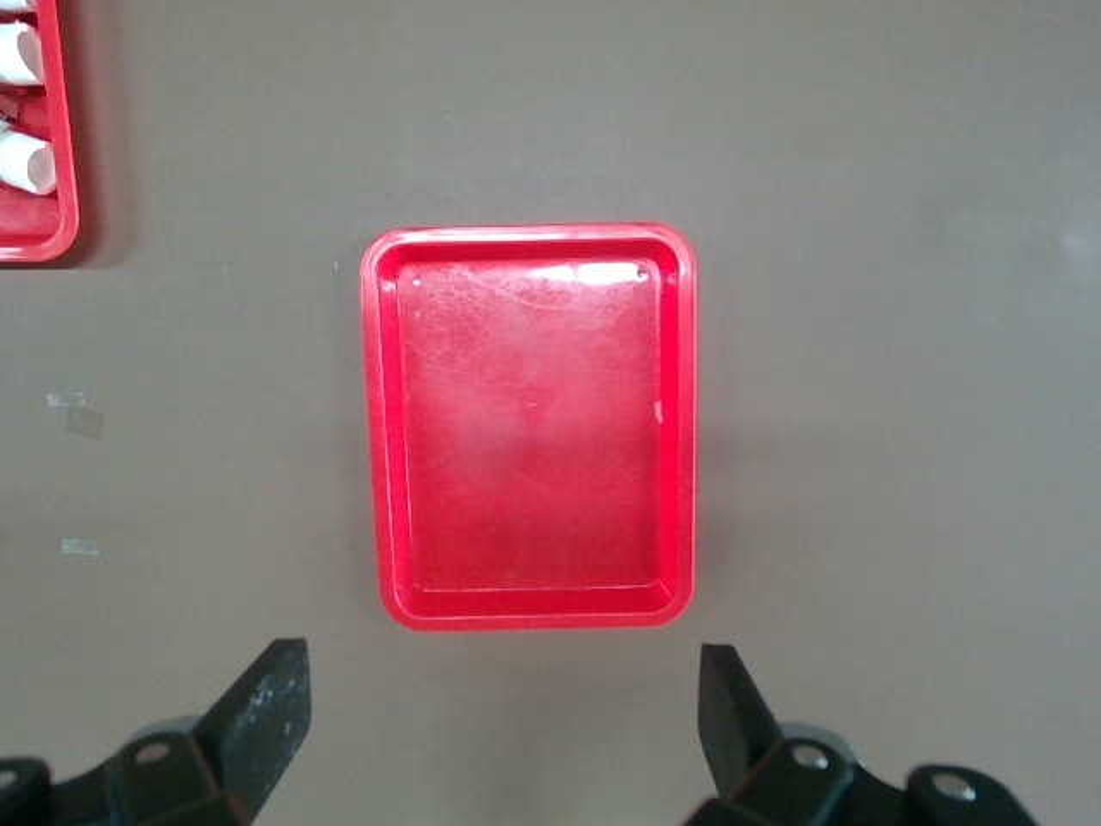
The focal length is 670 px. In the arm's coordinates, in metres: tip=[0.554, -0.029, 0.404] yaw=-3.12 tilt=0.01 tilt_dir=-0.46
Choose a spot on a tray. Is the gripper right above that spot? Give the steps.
Tray: at (528, 427)
Spot straight below the gripper: (542, 432)
Gap right in the picture ≈ -0.012 m
Gap up in the picture ≈ 0.004 m
Picture right, in the arm's axes = (cos(yaw), sin(yaw)) = (cos(-3.12), sin(-3.12)) = (-1.000, -0.022)
Picture up, in the arm's axes = (-sin(yaw), cos(yaw)) = (0.022, -1.000)
Move = gap right × picture right + gap up × picture up = -0.012 × (-1.000, -0.022) + 0.004 × (0.022, -1.000) = (0.012, -0.004) m
Target = tip + move = (0.554, -0.029) + (0.012, -0.004) = (0.566, -0.033) m
Distance to move = √(0.012² + (-0.004)²) = 0.013 m
Lined up (within 0.02 m)? 0.013 < 0.02, so yes
